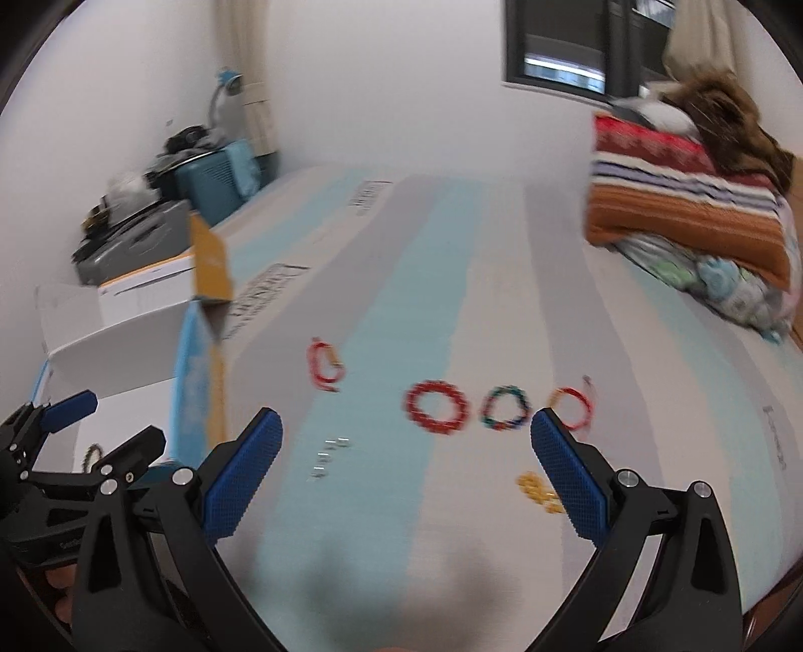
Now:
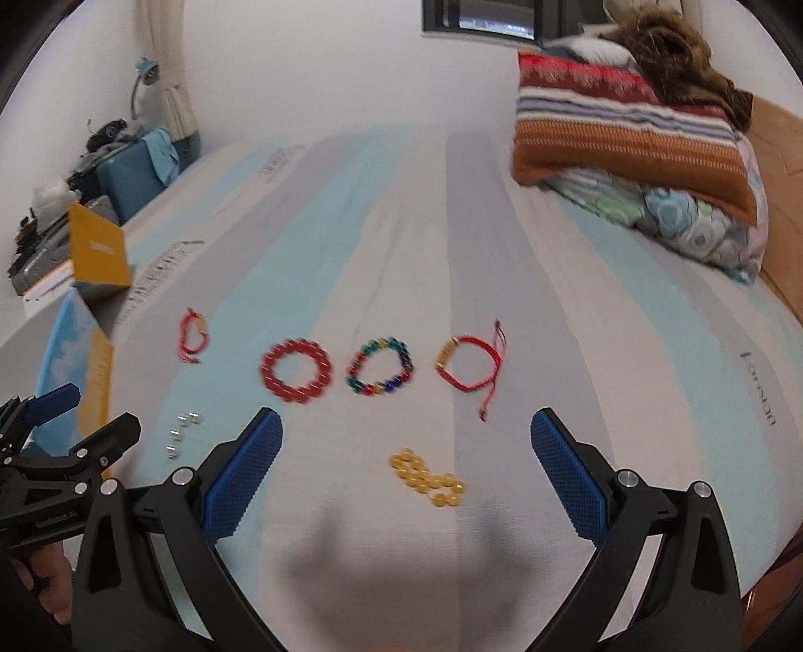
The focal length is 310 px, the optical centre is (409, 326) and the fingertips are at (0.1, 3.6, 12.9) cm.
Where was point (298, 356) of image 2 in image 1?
[438, 394]
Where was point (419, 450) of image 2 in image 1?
[537, 473]
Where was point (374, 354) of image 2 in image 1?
[500, 398]
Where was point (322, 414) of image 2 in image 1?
[464, 444]
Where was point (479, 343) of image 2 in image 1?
[575, 393]
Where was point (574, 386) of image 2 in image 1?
[640, 430]
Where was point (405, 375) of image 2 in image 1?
[525, 416]
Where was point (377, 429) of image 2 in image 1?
[507, 456]
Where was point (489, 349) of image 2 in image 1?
[582, 398]
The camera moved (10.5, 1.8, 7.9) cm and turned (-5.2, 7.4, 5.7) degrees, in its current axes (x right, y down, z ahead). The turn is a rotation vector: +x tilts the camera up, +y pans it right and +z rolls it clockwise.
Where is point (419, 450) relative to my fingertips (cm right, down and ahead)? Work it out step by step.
Match in image 1: (537, 473)
Lens distortion: too large to triangulate
Depth ≈ 23.4 cm
Right of the camera ≈ 0.8 cm
Down from the camera ≈ 9.9 cm
Offset = (right, down, depth) − fingertips = (0.8, 9.9, 23.4) − (0.1, 3.6, 12.9) = (0.7, 6.3, 10.5) cm
Between the fingers? no
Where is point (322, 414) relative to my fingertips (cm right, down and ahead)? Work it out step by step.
Match in image 1: (464, 444)
Lens distortion: too large to triangulate
Depth ≈ 25.5 cm
Right of the camera ≈ -7.6 cm
Down from the camera ≈ 7.7 cm
Offset = (right, down, depth) − fingertips = (-7.6, 7.7, 25.5) − (0.1, 3.6, 12.9) = (-7.7, 4.1, 12.6) cm
Between the fingers? no
